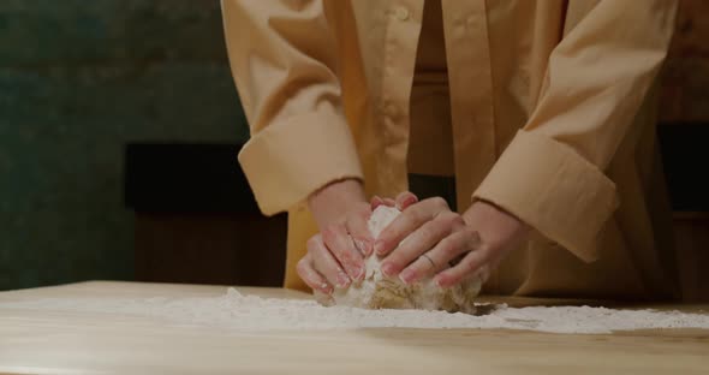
need distance the shirt cuff @ column 552, row 191 to the spot at pixel column 470, row 130
I need it in metres. -> 0.23 meters.
Is the separation between the shirt cuff @ column 552, row 191 and the camera under 0.88 meters? -> No.
The spot at pixel column 422, row 213 — depth, in metres? -> 1.69 meters.
How far does the spot at pixel column 388, row 185 lie from the point of view of this shot, in metres? -> 1.97 meters.
Can you tell how far the spot at pixel column 470, row 130 is from the camera, in metres? -> 1.94 meters.
